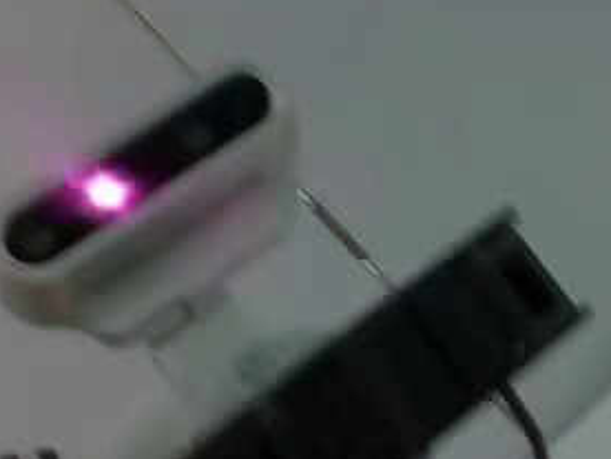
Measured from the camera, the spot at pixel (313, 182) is 71.8 centimeters away.
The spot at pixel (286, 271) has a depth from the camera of 73.3 centimeters.
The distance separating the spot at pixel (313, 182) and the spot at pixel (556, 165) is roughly 13.9 centimeters.
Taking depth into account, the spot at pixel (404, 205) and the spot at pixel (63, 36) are 19.5 centimeters apart.
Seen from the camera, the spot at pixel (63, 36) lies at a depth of 68.2 centimeters.
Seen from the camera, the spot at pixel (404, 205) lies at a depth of 73.1 centimeters.
